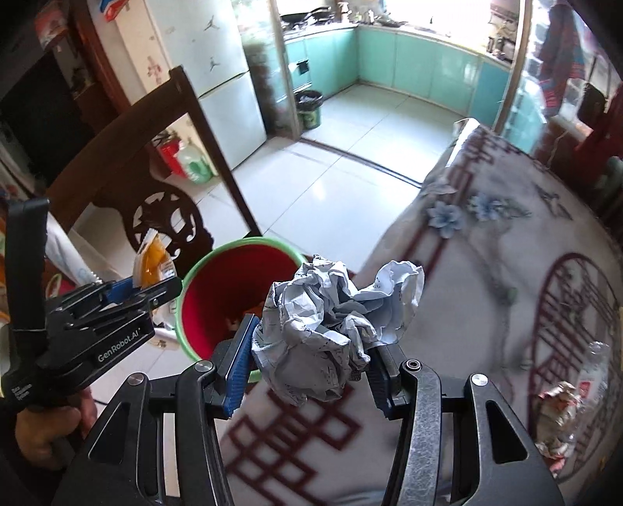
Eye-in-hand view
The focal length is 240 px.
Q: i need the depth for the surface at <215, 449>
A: 4.4 cm
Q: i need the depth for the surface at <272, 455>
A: 18.2 cm
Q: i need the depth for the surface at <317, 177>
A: 142.3 cm
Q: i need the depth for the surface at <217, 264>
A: 43.0 cm
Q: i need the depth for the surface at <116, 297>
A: 15.6 cm
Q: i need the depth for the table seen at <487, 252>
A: 26.4 cm
